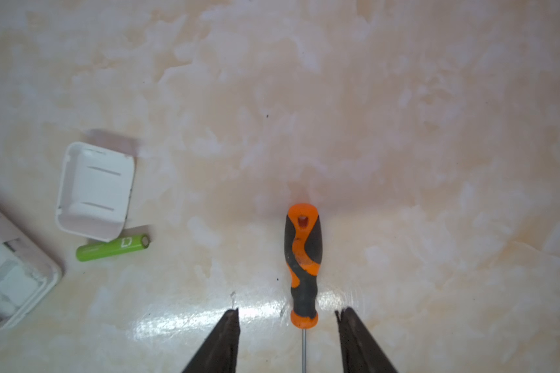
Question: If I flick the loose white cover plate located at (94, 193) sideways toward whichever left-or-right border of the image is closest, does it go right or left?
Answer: Left

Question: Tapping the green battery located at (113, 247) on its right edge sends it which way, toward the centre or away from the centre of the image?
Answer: Away from the centre

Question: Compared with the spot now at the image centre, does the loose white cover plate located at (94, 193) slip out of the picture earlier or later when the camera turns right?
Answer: Earlier

